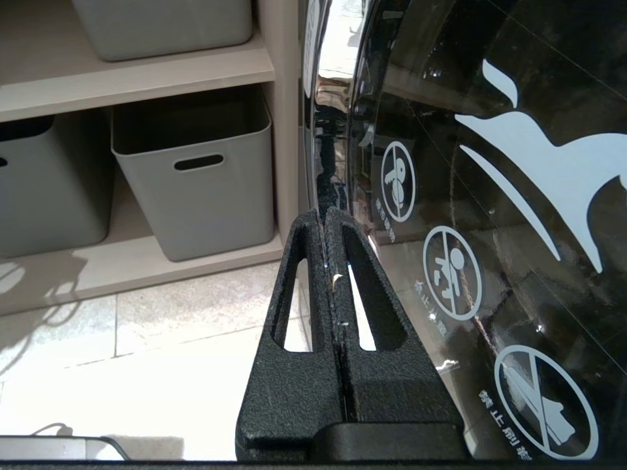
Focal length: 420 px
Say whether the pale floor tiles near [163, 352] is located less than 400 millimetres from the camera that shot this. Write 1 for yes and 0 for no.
0

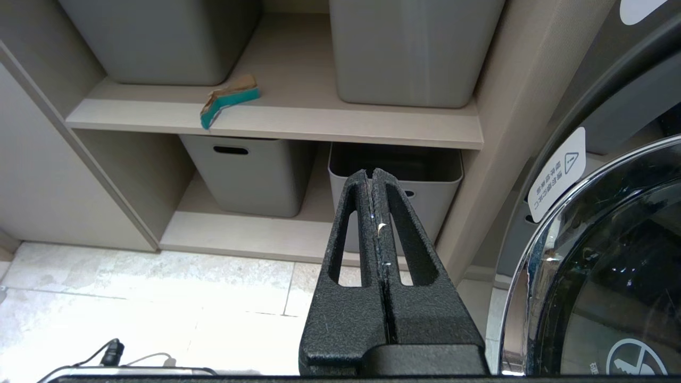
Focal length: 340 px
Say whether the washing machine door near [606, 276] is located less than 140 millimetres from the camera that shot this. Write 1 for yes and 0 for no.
0

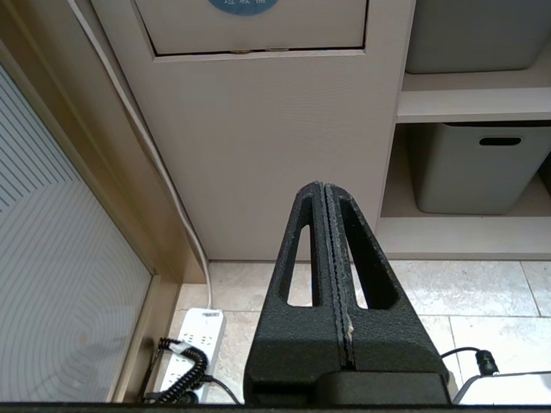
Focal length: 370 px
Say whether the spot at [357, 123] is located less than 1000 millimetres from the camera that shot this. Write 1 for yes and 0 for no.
1

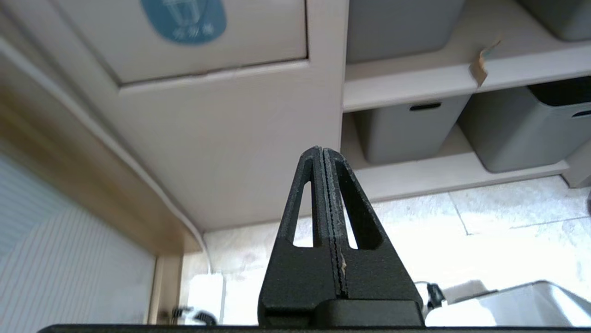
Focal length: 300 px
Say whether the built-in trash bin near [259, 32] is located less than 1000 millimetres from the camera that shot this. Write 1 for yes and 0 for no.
1

